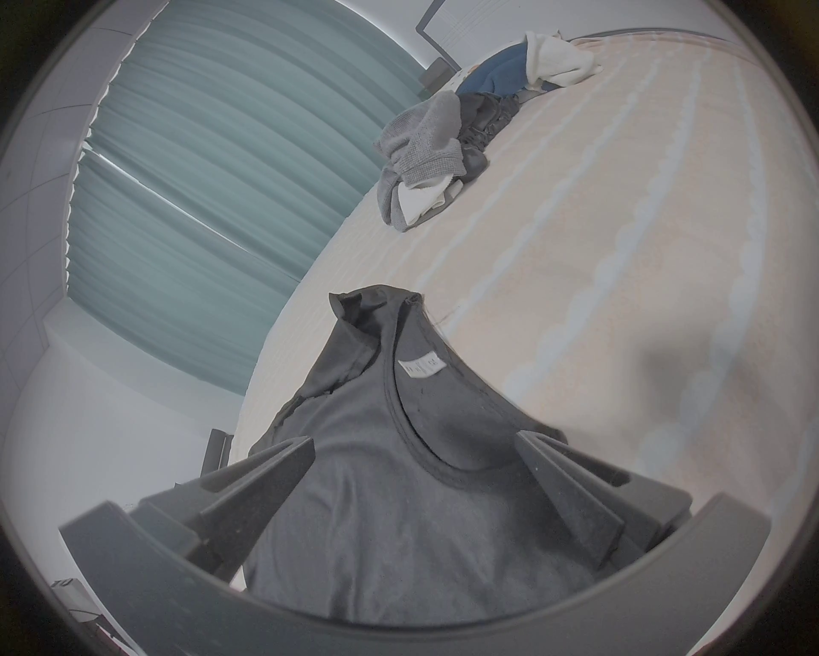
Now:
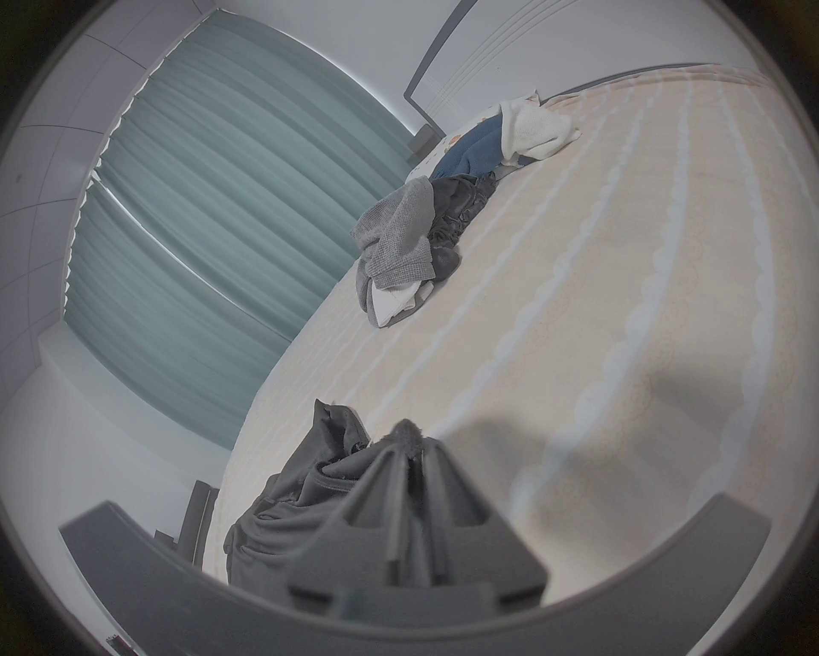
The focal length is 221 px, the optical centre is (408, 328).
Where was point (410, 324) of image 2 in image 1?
[440, 219]
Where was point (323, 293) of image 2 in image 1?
[334, 228]
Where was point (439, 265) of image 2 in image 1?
[469, 164]
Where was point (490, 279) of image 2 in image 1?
[522, 170]
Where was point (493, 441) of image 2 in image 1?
[543, 278]
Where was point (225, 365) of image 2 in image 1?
[236, 311]
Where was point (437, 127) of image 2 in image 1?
[451, 61]
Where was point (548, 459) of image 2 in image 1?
[600, 281]
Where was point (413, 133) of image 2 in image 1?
[425, 67]
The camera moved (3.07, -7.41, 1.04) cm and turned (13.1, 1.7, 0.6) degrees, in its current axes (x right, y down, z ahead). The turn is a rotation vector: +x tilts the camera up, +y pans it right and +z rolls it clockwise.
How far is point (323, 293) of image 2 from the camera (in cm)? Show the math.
Match in image 1: (334, 228)
Lens distortion: small
With the camera's turn undone = (334, 228) rotated by (-13.1, -1.7, -0.6) degrees = (331, 284)
Shift in y = 284 - 293 = -9 px, too small to triangulate
Depth ≈ 149.9 cm
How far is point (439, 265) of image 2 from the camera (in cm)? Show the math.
Match in image 1: (469, 164)
Lens distortion: too large to triangulate
Depth ≈ 28.2 cm
